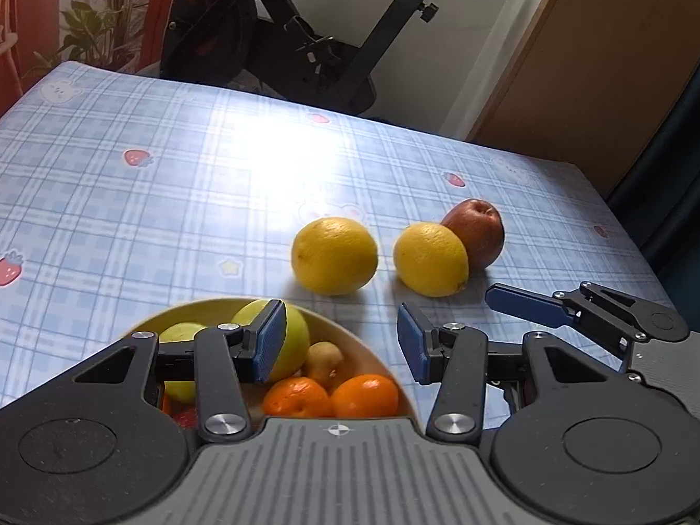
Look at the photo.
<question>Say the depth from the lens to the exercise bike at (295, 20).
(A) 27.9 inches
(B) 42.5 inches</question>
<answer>(A) 27.9 inches</answer>
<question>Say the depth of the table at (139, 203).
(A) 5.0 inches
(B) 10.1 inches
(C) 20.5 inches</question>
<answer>(B) 10.1 inches</answer>
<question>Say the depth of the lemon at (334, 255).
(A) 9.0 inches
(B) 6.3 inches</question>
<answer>(A) 9.0 inches</answer>
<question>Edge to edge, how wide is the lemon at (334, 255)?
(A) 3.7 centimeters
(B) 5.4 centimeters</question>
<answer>(B) 5.4 centimeters</answer>
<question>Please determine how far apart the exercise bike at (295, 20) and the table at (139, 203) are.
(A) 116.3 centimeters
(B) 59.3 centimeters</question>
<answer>(B) 59.3 centimeters</answer>
